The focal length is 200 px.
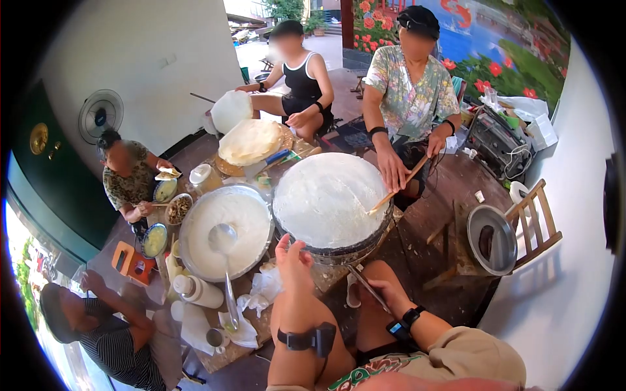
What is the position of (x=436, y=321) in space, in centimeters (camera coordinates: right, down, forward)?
(29.3, 28.4, 35.4)

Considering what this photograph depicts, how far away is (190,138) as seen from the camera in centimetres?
201.3

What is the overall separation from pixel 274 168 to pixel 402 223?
2.824 feet

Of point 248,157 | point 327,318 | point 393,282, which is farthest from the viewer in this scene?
point 248,157

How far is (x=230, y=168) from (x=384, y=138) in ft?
2.401

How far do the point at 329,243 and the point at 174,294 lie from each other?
23.06 inches

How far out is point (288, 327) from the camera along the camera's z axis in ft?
1.011

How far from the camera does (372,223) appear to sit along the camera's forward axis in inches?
21.52

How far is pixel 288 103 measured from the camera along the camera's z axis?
136.2cm

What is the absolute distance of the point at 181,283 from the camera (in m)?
0.428

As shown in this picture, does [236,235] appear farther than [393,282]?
Yes

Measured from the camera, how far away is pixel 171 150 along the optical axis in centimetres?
199.9

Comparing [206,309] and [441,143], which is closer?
[206,309]

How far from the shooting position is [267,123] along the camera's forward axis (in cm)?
102.4

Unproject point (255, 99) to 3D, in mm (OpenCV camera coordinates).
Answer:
(-485, -844, 1420)

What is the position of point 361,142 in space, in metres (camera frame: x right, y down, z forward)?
(0.245, -0.320, 1.003)

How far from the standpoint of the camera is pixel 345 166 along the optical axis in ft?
2.193

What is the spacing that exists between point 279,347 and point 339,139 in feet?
3.085

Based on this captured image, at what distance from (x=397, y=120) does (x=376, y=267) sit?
0.638 metres

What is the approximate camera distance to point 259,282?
609 millimetres

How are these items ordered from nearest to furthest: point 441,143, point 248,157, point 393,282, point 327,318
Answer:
point 327,318 → point 393,282 → point 441,143 → point 248,157

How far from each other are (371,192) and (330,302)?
2.203 ft

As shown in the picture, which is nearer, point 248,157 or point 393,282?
point 393,282
